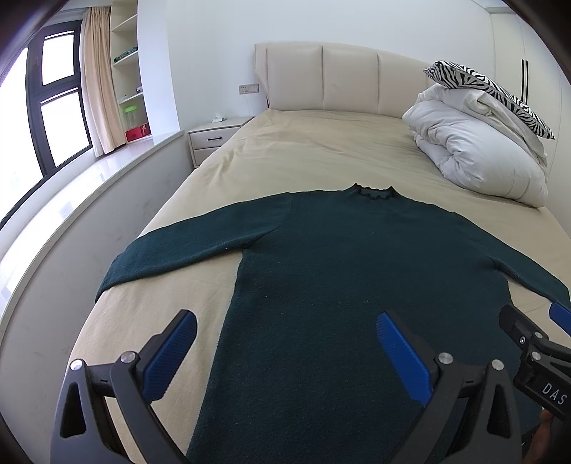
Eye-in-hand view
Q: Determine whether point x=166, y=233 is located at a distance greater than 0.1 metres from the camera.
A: yes
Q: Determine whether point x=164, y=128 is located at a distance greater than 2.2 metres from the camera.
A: no
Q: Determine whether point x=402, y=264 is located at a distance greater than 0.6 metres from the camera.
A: no
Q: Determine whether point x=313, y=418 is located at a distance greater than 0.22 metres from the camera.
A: no
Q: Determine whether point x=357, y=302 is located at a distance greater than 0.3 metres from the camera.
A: no
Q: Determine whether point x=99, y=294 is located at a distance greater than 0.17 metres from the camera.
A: yes
